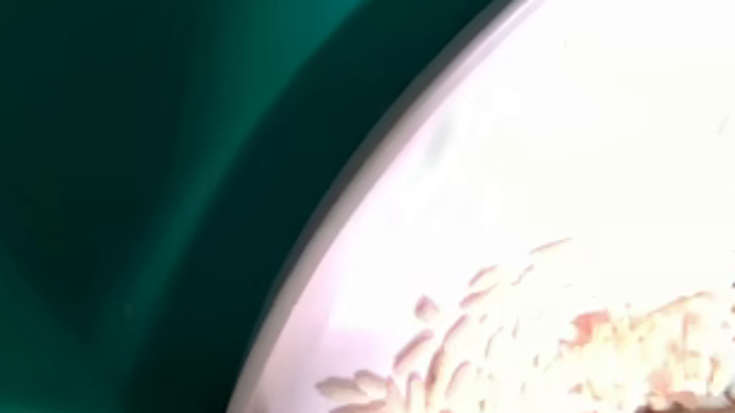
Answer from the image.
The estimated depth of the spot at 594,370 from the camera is 10.3 cm.
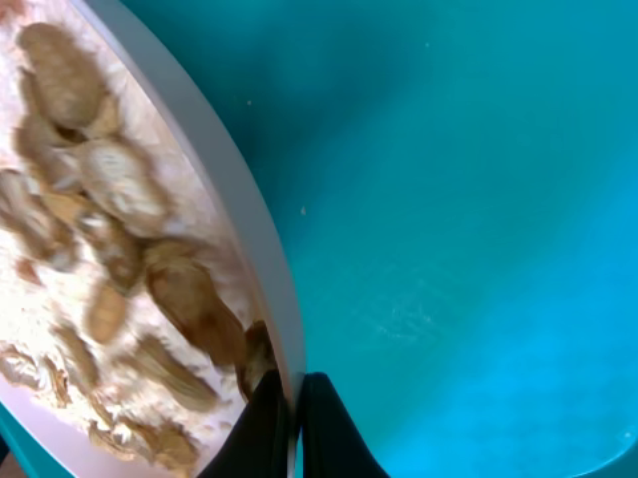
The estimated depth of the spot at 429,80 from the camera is 13.5 cm.
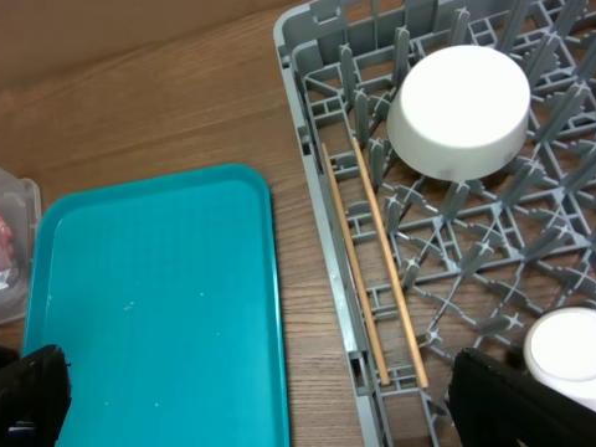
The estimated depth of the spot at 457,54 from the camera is 35.3 cm.
